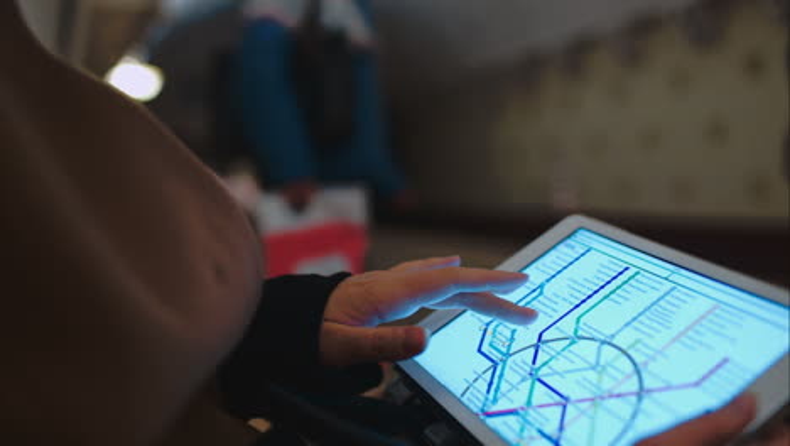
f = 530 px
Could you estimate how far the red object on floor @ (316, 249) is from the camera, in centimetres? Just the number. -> 141.8
